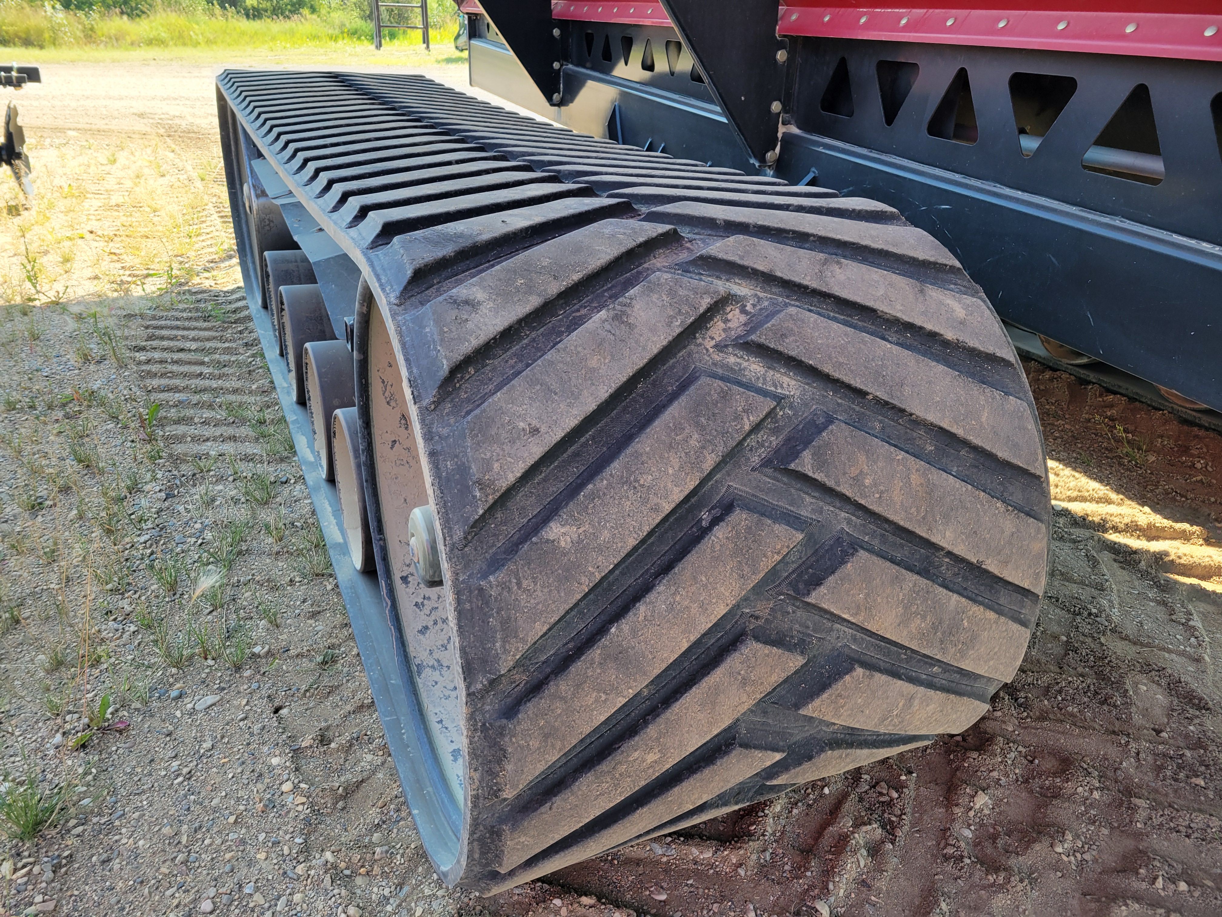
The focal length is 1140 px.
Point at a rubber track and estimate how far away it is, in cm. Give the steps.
Position in the image: (678, 464)
Edges: (385, 78), (892, 751)
Apparent size = sqrt((892 - 385)**2 + (751 - 78)**2) = 843 px
True size ~ 142.7 cm
Depth = focal length * true size / apparent size = 1140 * 142.7 / 843 = 193.0 cm
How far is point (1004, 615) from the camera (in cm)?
208.9
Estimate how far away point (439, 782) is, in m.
2.44
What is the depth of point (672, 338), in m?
1.89
